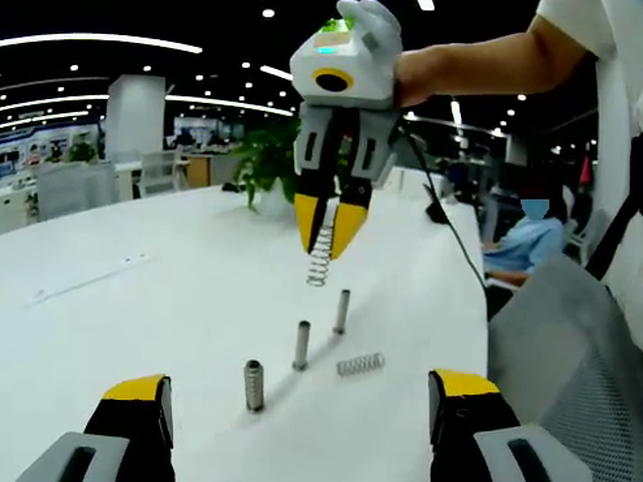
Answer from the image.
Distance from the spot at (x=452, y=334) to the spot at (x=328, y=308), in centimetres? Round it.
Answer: 19cm
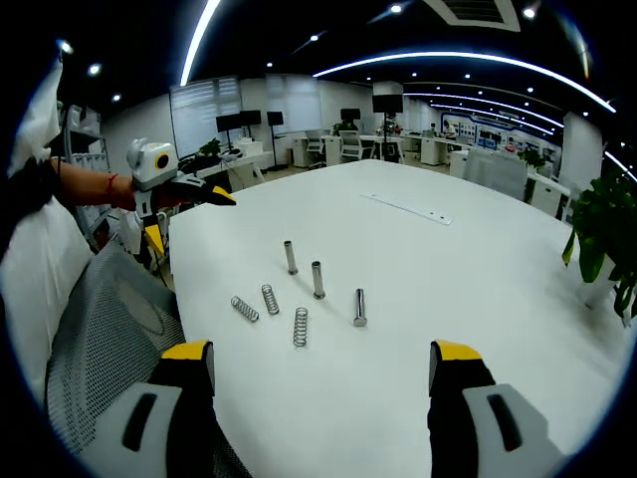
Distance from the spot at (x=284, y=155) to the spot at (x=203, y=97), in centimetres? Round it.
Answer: 253cm
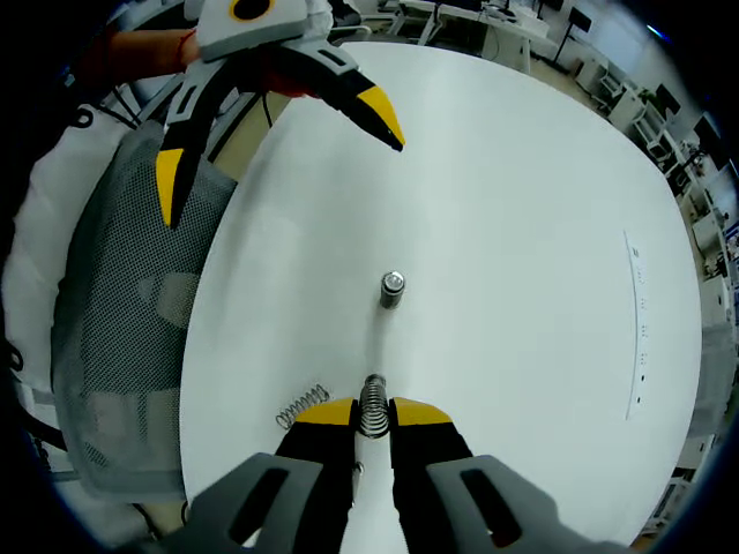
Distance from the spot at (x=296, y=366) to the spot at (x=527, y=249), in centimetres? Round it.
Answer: 26cm
